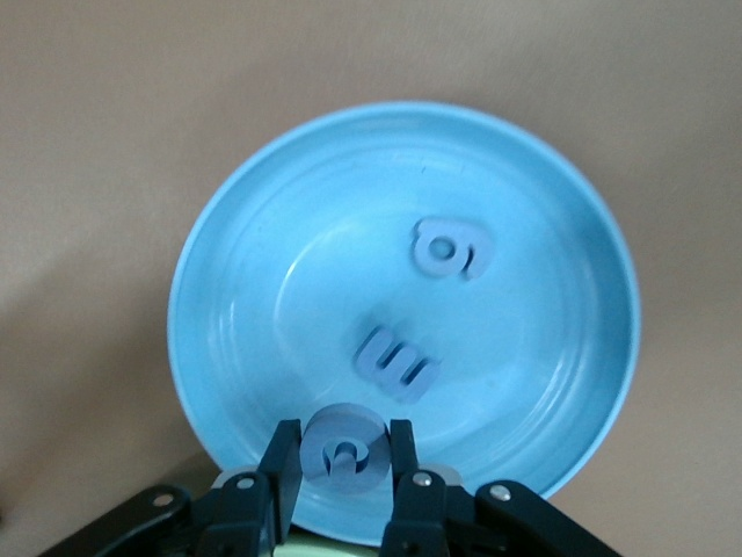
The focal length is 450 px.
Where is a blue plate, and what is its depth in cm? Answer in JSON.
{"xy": [297, 263], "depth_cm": 20.0}
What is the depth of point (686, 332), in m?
0.212
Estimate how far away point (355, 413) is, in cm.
14.6
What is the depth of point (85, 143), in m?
0.196
